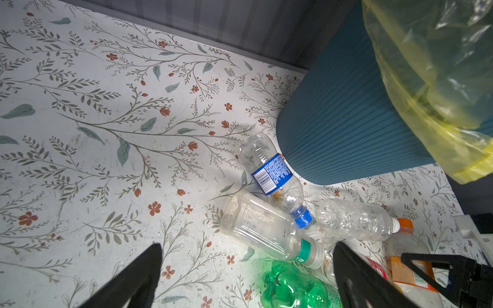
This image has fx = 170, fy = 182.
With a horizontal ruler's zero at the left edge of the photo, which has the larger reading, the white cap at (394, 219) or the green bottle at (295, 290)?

the white cap

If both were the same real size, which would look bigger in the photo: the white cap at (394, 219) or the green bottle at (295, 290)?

the green bottle

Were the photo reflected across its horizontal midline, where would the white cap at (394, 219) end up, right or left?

right

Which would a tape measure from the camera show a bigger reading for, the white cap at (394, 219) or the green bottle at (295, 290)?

the white cap

